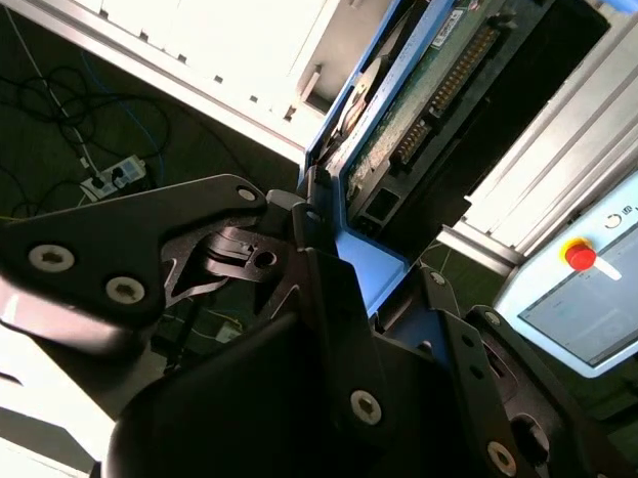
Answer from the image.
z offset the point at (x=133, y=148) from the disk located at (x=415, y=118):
118.9 cm
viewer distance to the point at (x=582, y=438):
8.8 cm
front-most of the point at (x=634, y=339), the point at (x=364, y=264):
the point at (x=364, y=264)
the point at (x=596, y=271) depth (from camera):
48.0 cm
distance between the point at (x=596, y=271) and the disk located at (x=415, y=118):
48.1 cm
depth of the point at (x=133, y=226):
8.1 cm
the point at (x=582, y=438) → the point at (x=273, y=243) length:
8.5 cm
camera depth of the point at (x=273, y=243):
11.0 cm
